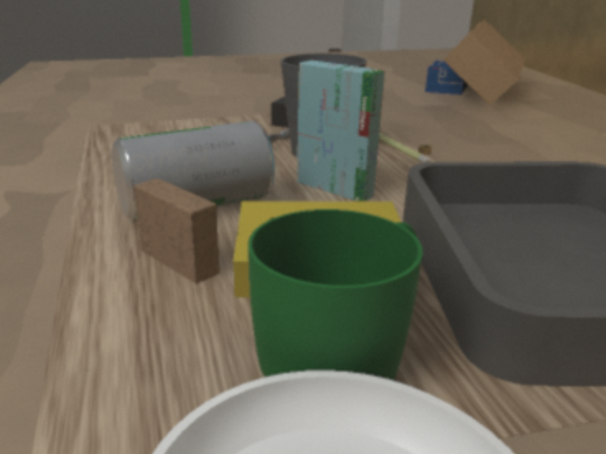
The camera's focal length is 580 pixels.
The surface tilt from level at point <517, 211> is 2°.
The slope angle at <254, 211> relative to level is 0°.
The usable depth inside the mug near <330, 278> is 6 cm.
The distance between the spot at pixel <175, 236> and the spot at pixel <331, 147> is 19 cm.
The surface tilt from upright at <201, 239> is 0°.
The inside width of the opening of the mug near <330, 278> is 8 cm.
